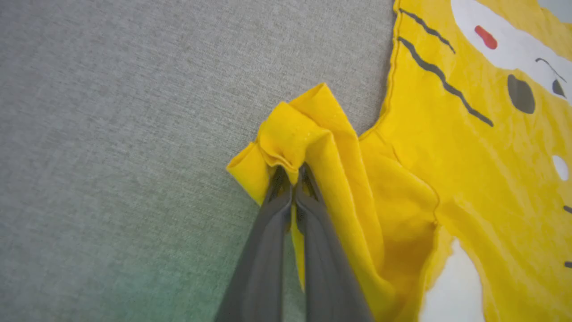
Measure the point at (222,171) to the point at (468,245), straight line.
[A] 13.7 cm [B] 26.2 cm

A

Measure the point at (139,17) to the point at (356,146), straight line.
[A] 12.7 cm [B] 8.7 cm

A

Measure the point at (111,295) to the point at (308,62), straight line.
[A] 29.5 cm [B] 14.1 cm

B

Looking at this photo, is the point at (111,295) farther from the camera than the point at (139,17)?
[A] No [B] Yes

A

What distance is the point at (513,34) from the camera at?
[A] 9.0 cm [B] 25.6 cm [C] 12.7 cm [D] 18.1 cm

D

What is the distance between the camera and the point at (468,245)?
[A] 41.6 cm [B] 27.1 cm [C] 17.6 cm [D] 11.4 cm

D

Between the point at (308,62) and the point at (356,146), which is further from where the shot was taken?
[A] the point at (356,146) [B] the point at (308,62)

B

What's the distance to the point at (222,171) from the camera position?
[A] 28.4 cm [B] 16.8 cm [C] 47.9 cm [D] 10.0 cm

D

